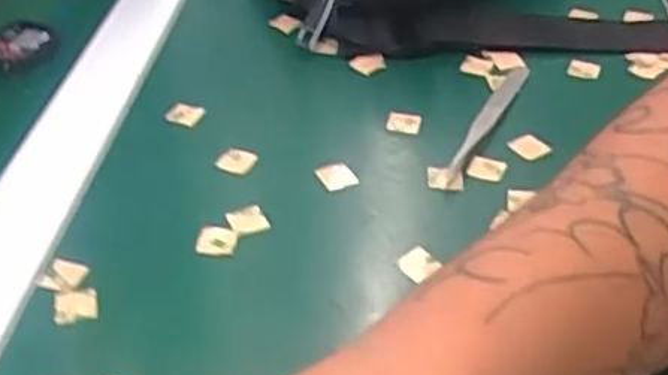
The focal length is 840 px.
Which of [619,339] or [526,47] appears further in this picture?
[526,47]

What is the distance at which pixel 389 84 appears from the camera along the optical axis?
0.461 meters

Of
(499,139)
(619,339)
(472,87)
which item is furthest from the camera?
(472,87)

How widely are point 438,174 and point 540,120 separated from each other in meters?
0.072

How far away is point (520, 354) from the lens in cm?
20.8

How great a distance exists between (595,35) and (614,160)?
9.88 inches

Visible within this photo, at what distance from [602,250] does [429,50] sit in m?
0.256

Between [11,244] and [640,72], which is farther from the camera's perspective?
[11,244]

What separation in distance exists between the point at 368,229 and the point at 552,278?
5.60 inches

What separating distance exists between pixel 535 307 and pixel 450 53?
0.283 m

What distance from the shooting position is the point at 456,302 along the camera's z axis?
214 millimetres

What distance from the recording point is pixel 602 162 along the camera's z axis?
26.8cm

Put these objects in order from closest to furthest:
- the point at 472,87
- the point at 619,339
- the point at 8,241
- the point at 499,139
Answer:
the point at 619,339
the point at 499,139
the point at 472,87
the point at 8,241

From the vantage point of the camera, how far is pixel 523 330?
20.9 centimetres

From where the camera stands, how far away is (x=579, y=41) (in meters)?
0.487

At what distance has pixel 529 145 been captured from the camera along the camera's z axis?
1.324ft

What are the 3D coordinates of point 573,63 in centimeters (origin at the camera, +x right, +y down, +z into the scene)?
(13.0, -6.8, 46.1)

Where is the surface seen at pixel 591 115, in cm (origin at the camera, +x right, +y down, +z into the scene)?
(13.2, -3.7, 43.5)

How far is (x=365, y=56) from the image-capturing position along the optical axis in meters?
0.468

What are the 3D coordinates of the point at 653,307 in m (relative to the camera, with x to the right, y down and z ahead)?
(0.091, 0.034, 0.242)

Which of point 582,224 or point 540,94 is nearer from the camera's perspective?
point 582,224

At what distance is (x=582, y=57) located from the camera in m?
0.468

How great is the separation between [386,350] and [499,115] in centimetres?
23.6
